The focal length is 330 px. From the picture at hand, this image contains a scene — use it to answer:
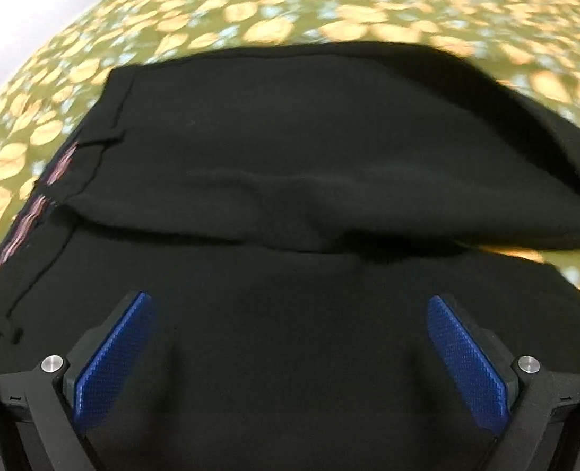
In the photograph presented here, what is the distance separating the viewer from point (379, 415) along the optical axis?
12.2 cm

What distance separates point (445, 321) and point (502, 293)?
0.070m

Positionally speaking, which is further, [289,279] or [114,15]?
[114,15]

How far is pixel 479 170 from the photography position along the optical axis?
183 mm

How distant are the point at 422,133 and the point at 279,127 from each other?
0.099m

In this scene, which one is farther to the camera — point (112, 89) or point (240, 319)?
point (112, 89)

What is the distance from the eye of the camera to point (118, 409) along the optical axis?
0.123 m

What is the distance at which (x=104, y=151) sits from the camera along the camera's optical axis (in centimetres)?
20.9

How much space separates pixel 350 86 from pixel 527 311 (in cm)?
20.2

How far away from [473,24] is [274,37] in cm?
27.2

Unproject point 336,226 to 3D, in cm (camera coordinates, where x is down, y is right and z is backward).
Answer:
(-0.4, 2.2, -15.5)

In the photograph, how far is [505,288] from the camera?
0.456ft

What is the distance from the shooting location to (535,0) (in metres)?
0.440

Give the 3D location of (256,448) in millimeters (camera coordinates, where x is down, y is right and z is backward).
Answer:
(91, -14, -118)

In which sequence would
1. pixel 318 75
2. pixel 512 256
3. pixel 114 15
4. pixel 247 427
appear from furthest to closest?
pixel 114 15 > pixel 318 75 > pixel 512 256 > pixel 247 427

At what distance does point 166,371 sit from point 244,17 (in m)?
0.338

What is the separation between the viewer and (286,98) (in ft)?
0.757

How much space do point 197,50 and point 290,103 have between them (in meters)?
0.141

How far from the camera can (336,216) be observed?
0.507ft

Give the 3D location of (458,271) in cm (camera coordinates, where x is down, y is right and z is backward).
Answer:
(2.0, 8.5, -15.0)

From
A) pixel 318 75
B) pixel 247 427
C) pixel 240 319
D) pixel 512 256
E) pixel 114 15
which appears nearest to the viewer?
pixel 247 427

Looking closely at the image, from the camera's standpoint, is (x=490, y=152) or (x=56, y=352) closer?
(x=56, y=352)

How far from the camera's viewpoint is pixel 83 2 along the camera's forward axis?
1419 mm
